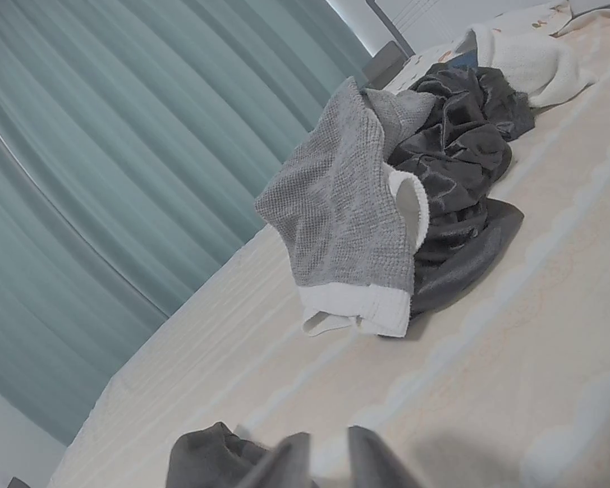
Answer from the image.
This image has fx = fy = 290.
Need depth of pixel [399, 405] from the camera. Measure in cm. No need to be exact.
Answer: 13
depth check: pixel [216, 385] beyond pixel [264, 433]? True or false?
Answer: true
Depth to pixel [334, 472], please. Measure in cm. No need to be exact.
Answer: 12
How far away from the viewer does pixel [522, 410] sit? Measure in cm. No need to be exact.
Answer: 8
